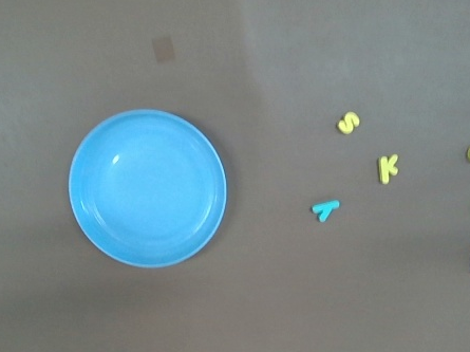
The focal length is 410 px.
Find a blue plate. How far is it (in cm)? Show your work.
Pixel: (147, 180)
Edge pixels: (91, 131), (204, 245)
Span in the image = √((204 − 91)² + (245 − 131)²) = 161 px
True span ≈ 19.9 cm
Distance from the camera = focal length × true span ÷ span in the image = 410 × 19.9 ÷ 161 = 50.7 cm
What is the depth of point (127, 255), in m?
0.54
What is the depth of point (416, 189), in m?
0.53
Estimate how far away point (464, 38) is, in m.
0.49
